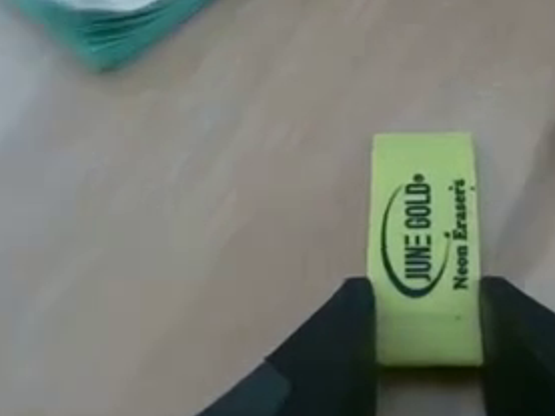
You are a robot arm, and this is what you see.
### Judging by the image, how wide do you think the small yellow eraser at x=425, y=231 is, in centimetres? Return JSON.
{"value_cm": 1.9}

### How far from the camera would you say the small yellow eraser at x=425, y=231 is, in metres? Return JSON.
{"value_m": 0.116}

